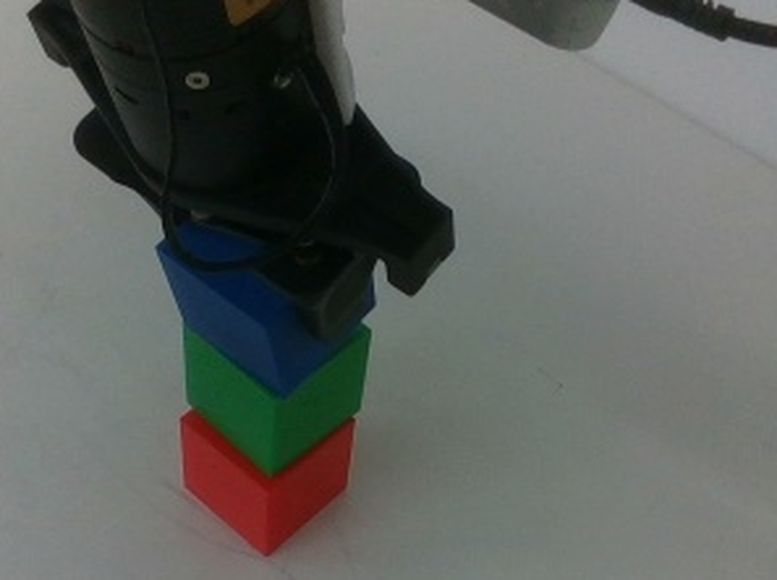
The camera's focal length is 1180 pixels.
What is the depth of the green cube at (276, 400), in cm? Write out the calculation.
Actual size ≈ 6.4 cm
Edges: (193, 402), (360, 400)
Size in the image = sqrt((360 - 193)^2 + (402 - 400)^2) = 167 px
Depth = focal length * actual size / size in the image = 1180 * 6.4 / 167 = 45.2 cm
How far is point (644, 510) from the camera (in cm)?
52.0
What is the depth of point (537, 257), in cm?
59.6
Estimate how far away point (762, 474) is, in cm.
53.6
